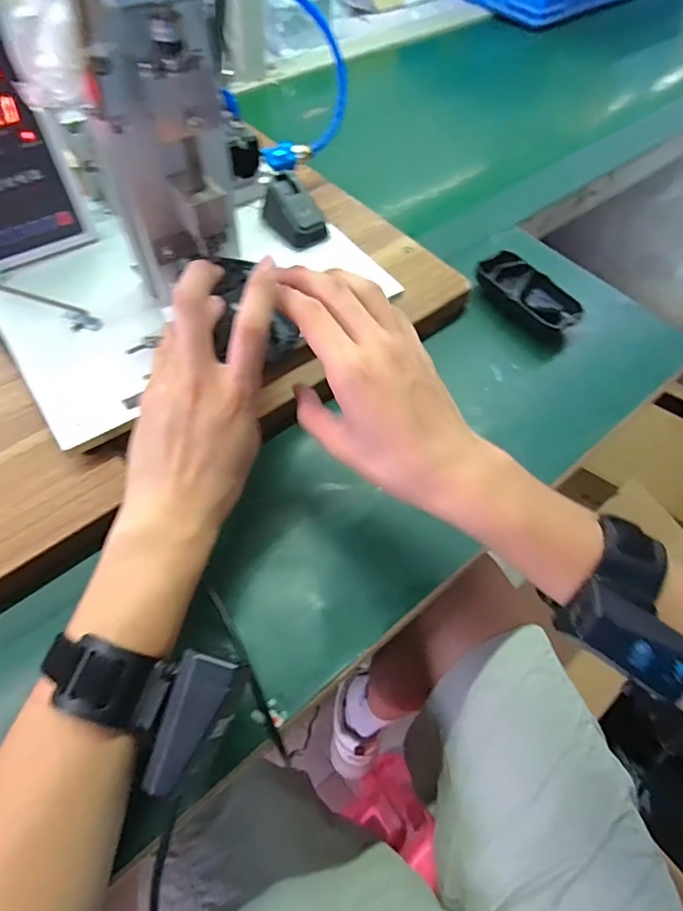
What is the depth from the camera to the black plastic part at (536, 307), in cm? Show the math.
Opposite edges: (480, 261), (569, 328)
Real size across the view ~ 11.0 cm
Size in pixels = sqrt((569 - 480)**2 + (328 - 261)**2) = 111 px
Focal length ~ 520 px
Distance from the camera = focal length * real size / size in pixels = 520 * 11.0 / 111 = 51.5 cm
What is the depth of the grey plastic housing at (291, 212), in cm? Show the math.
Opposite edges: (272, 176), (322, 242)
Real size across the view ~ 7.6 cm
Size in pixels = sqrt((322 - 272)**2 + (242 - 176)**2) = 83 px
Distance from the camera = focal length * real size / size in pixels = 520 * 7.6 / 83 = 47.6 cm
